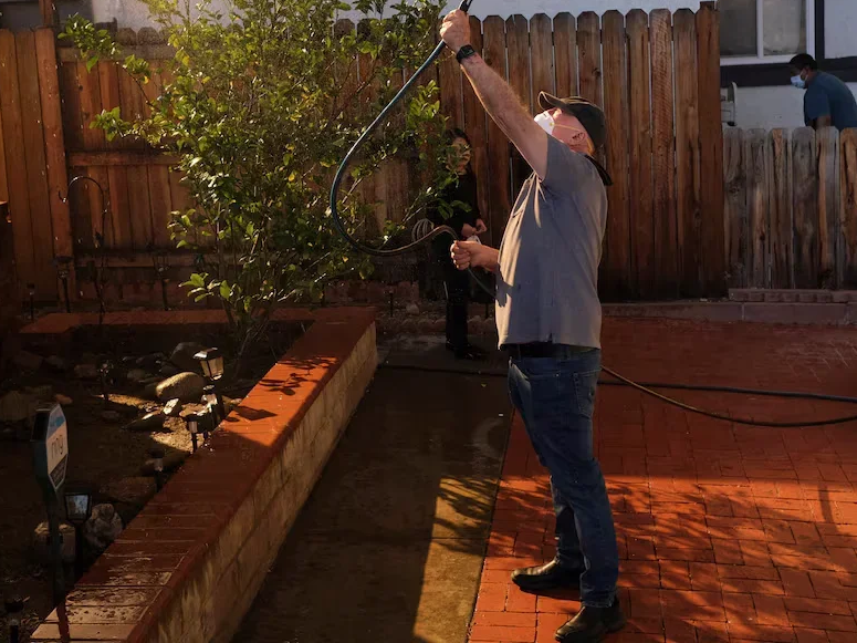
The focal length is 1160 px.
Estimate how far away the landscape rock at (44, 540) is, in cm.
446.9
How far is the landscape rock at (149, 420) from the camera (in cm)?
622.3
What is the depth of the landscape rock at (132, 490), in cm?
527.7
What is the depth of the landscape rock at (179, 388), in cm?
662.1
